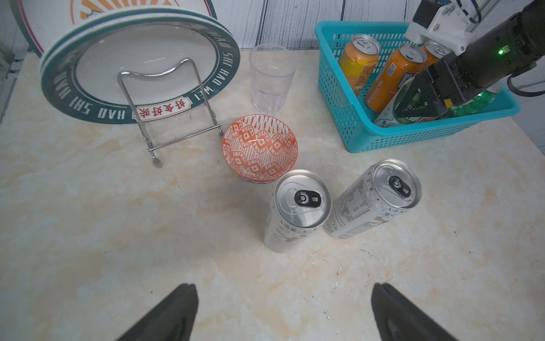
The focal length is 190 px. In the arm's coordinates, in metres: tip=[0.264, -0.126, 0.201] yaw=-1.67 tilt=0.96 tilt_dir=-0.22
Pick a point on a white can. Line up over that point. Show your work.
White can: at (385, 193)
Spot straight below the gripper: (256, 287)
Offset right in the image: about 0.112 m
Offset up in the image: about 0.076 m
Image right, in the arm's axes = (cos(yaw), sin(yaw)) = (cos(-1.67), sin(-1.67)) = (-0.099, -0.995)
Image up, in the arm's axes = (-sin(yaw), cos(yaw)) = (0.995, -0.099)
Move = offset right * image right + offset up * image up = 0.112 * (-0.099, -0.995) + 0.076 * (0.995, -0.099) = (0.065, -0.119) m
Target = tip + move = (0.264, -0.126) + (0.065, -0.119) = (0.329, -0.245) m
Distance to move = sqrt(0.065^2 + (-0.119)^2) = 0.136 m
Lined up to begin with (within 0.02 m)? 0.136 >= 0.02, so no
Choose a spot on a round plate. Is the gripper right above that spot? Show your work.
Round plate: at (138, 40)
Spot straight below the gripper: (256, 287)
Offset right in the image: about -0.130 m
Offset up in the image: about 0.192 m
Image right, in the arm's axes = (cos(yaw), sin(yaw)) = (cos(-1.67), sin(-1.67)) = (-0.099, -0.995)
Image up, in the arm's axes = (-sin(yaw), cos(yaw)) = (0.995, -0.099)
Move = offset right * image right + offset up * image up = -0.130 * (-0.099, -0.995) + 0.192 * (0.995, -0.099) = (0.204, 0.110) m
Target = tip + move = (0.264, -0.126) + (0.204, 0.110) = (0.468, -0.016) m
Distance to move = sqrt(0.204^2 + 0.110^2) = 0.232 m
Lined up (within 0.02 m)? 0.232 >= 0.02, so no
